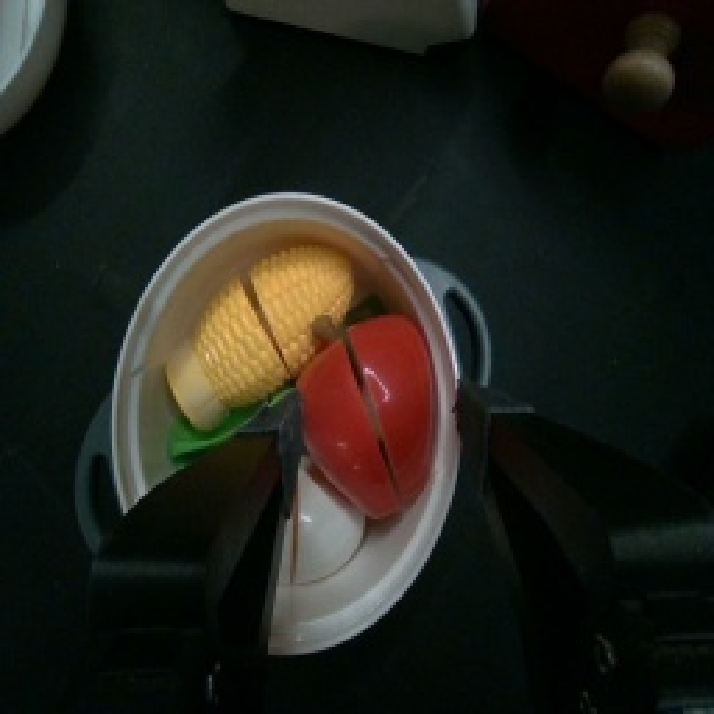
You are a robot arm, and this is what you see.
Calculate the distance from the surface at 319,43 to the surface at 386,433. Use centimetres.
13.5 centimetres.
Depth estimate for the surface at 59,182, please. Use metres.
0.178 metres.
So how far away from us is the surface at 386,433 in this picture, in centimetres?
14.5 centimetres.
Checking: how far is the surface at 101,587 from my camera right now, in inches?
2.8 inches.
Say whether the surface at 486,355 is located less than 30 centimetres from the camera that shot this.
Yes.
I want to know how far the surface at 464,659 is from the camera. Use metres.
0.194 metres.
